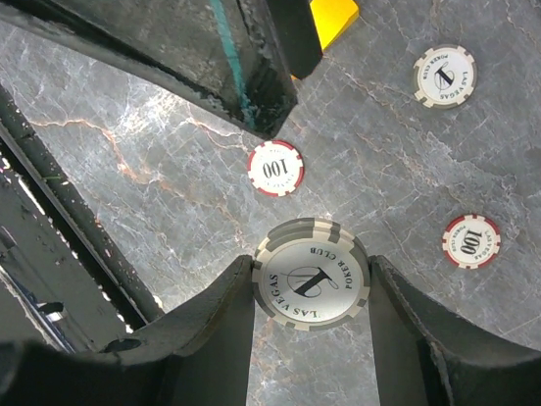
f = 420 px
- Okay, the spot at (276, 361) versus the spot at (402, 321): which one's closer to the camera?
1) the spot at (402, 321) 2) the spot at (276, 361)
- 1
- Distance of the spot at (539, 133) from the lens?
1) 48 cm 2) 26 cm
- 2
- Give me the range from the camera to the spot at (301, 375).
1) 34 cm 2) 53 cm 3) 81 cm 4) 125 cm
- 1
- Using depth, how far is the spot at (536, 113) from the spot at (301, 375)?
1) 10 cm 2) 17 cm 3) 41 cm 4) 26 cm
- 4
- Is the spot at (536, 113) more distant from the camera than 34 cm?
1) No 2) Yes
- 1
